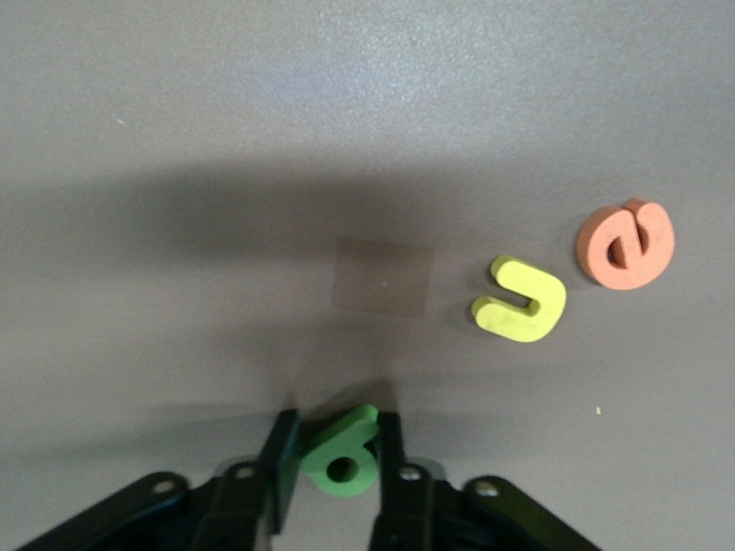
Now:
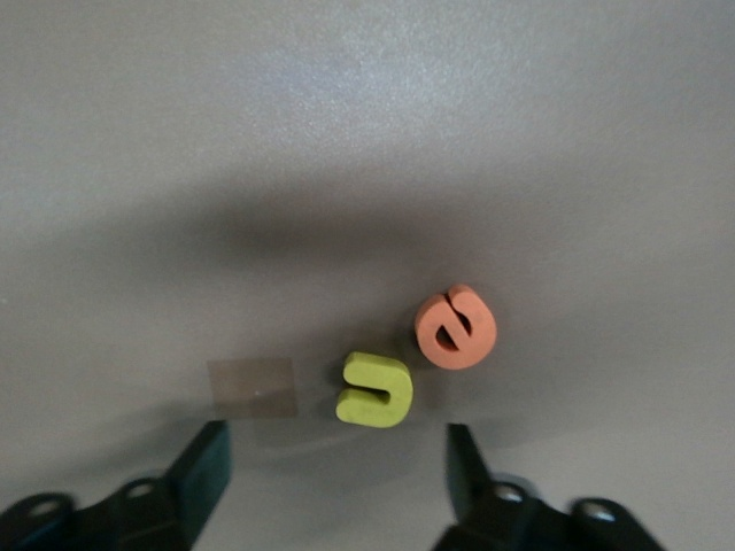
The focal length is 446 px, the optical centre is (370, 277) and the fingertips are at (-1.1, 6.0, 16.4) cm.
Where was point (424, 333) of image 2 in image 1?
[596, 243]
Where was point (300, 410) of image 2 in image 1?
[427, 311]
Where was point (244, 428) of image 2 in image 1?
[359, 322]
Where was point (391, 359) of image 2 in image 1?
[545, 271]
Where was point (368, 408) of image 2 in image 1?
[511, 317]
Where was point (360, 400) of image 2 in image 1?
[503, 308]
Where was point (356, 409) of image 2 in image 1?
[498, 316]
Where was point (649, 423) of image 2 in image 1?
out of view
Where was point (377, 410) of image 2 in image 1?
[520, 321]
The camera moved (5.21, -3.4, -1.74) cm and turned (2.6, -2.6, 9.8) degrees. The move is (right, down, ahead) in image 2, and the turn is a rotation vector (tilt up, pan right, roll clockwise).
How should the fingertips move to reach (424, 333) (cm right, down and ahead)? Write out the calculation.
Same point in image 1: (596, 243)
Lens distortion: small
Corrected for the turn = (596, 243) rotated by (-2.6, 2.6, -9.8) degrees = (613, 222)
Parallax in x = 613 − 424 = 189 px
Pixels from centre = 613 − 370 = 243 px
Depth = (focal length × move right − pixels from centre × move ahead) ÷ parallax = (446 × 5.21 − 243 × (-1.74)) ÷ 189 = (2323.66 − (-422.82)) ÷ 189 = 2746.48 ÷ 189 = 14.5 cm
Right of the camera = (x − centre x) × depth ÷ focal length = (424 − 370) × 14.5 ÷ 446 = 1.8 cm
Down from the camera = (y − centre y) × depth ÷ focal length = (333 − 277) × 14.5 ÷ 446 = 1.8 cm
Offset = (right, down, depth) − fingertips = (1.8, 1.8, 14.5) − (-1.1, 6.0, 16.4) = (2.9, -4.2, -1.9) cm
Between the fingers? no
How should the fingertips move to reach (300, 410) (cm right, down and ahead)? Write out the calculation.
Same point in image 1: (427, 311)
Lens distortion: small
Corrected for the turn = (427, 311) rotated by (-2.6, 2.6, -9.8) degrees = (455, 320)
Parallax in x = 455 − 300 = 155 px
Pixels from centre = 455 − 370 = 85 px
Depth = (focal length × move right − pixels from centre × move ahead) ÷ parallax = (446 × 5.21 − 85 × (-1.74)) ÷ 155 = (2323.66 − (-147.9)) ÷ 155 = 2471.56 ÷ 155 = 15.9 cm
Right of the camera = (x − centre x) × depth ÷ focal length = (300 − 370) × 15.9 ÷ 446 = -2.5 cm
Down from the camera = (y − centre y) × depth ÷ focal length = (410 − 277) × 15.9 ÷ 446 = 4.7 cm
Offset = (right, down, depth) − fingertips = (-2.5, 4.7, 15.9) − (-1.1, 6.0, 16.4) = (-1.4, -1.3, -0.5) cm
Between the fingers? maybe
